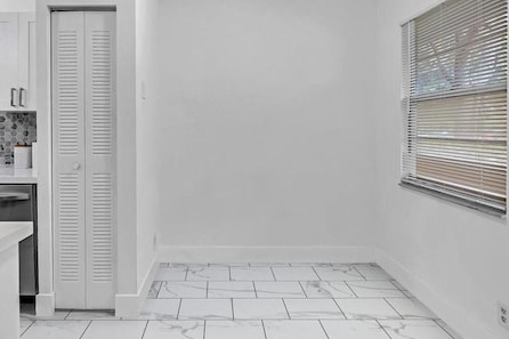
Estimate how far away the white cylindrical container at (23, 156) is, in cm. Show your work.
Edge pixels: (22, 144), (22, 169)
Real size ≈ 19.2 cm
Size in the image = 169 − 144 = 25 px
Focal length ≈ 460 px
Distance = focal length × real size / size in the image = 460 × 19.2 / 25 = 353.3 cm
